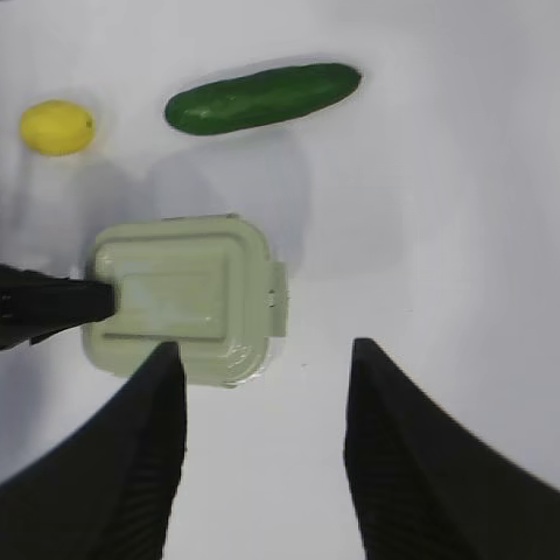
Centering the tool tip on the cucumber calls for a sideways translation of 1.0 inches right.
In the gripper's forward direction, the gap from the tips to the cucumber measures 15.9 inches.
